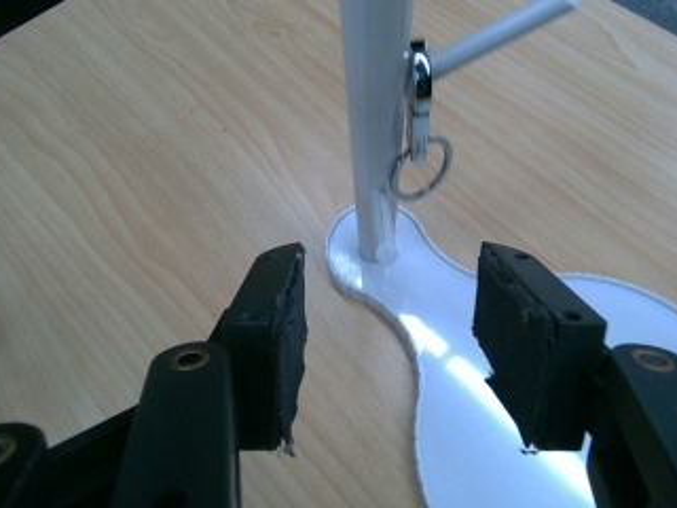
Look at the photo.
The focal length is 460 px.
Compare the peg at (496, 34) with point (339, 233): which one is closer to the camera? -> The peg at (496, 34).
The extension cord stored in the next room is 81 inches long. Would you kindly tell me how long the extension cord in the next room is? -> 81 inches
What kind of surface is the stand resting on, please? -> A light wood-grain tabletop
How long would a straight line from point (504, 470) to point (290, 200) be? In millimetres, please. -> 191 millimeters.
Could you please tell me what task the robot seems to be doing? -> Handling a keyring on a hook
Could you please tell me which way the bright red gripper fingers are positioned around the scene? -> The gripper fingers are actually black, not red, and they sit on the left and right.
